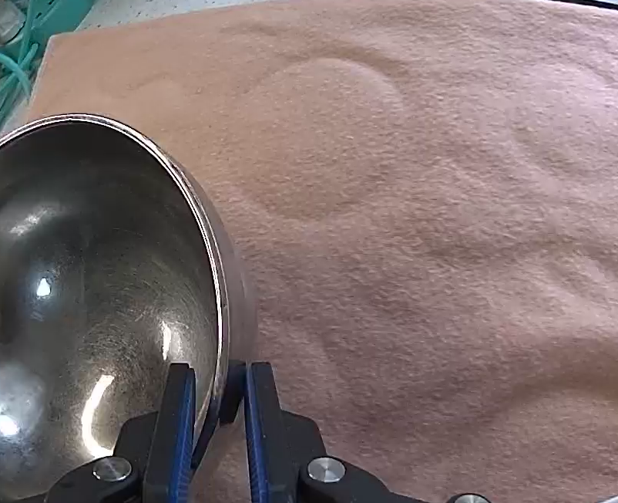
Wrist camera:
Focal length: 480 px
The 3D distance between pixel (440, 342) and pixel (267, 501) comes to 119mm.
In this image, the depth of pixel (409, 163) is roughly 201mm.
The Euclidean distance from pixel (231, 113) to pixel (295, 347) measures 121mm.
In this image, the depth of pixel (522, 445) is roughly 160mm.
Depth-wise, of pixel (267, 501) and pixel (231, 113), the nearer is pixel (267, 501).
